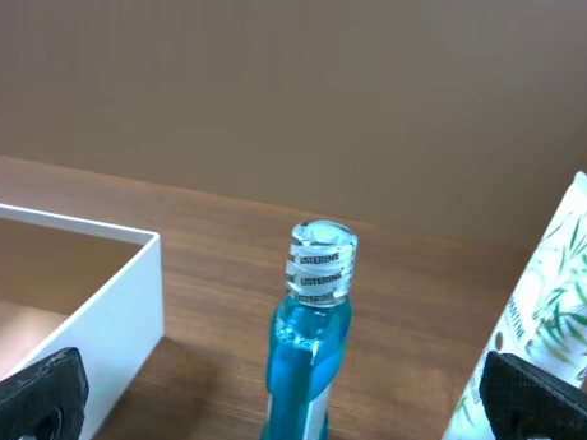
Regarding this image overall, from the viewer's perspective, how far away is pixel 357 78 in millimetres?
550

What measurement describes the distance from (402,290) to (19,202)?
526mm

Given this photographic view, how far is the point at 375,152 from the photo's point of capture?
0.589m

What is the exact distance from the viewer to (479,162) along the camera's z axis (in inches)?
22.31

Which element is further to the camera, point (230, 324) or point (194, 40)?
point (194, 40)

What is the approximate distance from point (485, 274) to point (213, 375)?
372mm

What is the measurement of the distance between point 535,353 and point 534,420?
0.113 m

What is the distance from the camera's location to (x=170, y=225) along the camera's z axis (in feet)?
1.842

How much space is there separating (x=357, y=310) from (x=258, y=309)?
10.4cm

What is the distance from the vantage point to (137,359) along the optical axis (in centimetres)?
32.6

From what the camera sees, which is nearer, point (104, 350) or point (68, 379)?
point (68, 379)

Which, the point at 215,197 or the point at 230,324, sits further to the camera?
the point at 215,197

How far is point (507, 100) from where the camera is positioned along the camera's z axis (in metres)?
0.525

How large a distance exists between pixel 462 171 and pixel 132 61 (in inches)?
19.69

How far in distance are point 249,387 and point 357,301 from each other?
6.52 inches

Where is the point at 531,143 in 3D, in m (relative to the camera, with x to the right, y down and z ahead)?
(0.315, -0.101, 0.542)

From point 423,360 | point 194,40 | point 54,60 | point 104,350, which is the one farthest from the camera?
point 54,60

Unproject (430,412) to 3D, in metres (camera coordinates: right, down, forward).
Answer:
(0.108, 0.152, 0.324)

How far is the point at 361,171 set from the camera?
1.987 ft

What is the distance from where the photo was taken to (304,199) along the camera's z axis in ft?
2.113

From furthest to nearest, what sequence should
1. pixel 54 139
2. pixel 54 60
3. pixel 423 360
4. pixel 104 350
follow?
1. pixel 54 139
2. pixel 54 60
3. pixel 423 360
4. pixel 104 350

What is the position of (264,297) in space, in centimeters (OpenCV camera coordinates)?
(-3.0, 8.2, 43.6)

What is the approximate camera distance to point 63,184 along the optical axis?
64.1cm
